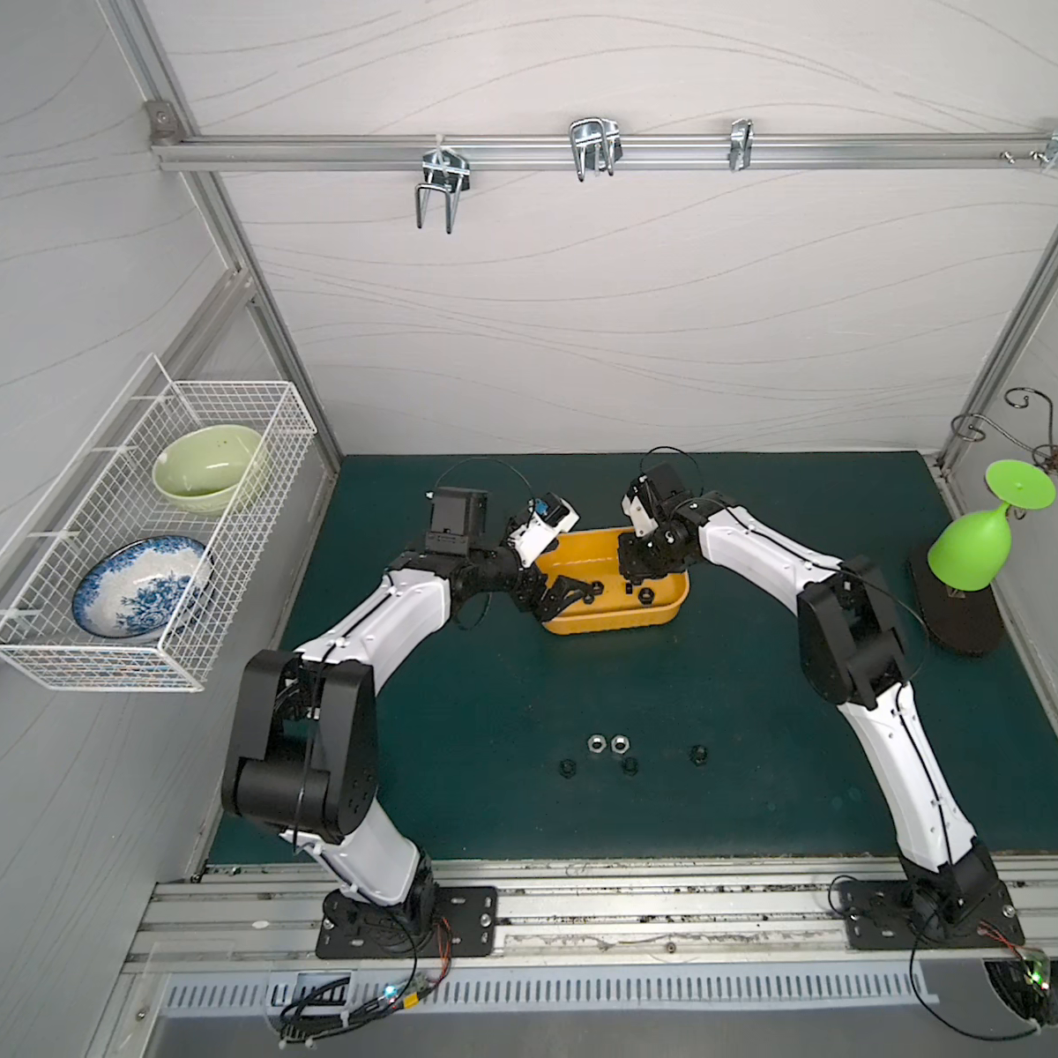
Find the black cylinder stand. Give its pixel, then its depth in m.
(980, 621), 0.998 m
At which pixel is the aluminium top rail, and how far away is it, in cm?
(987, 150), 81.1 cm
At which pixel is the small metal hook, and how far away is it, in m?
(739, 156), 0.791 m
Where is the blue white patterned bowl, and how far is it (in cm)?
(141, 591), 65.5 cm
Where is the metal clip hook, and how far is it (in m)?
(597, 144), 0.771 m
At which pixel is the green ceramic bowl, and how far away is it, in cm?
(199, 470), 73.2 cm
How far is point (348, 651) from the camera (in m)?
0.509
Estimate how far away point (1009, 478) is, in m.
0.750
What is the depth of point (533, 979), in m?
0.717
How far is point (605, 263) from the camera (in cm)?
94.3
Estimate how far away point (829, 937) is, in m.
0.747
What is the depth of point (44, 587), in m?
0.596
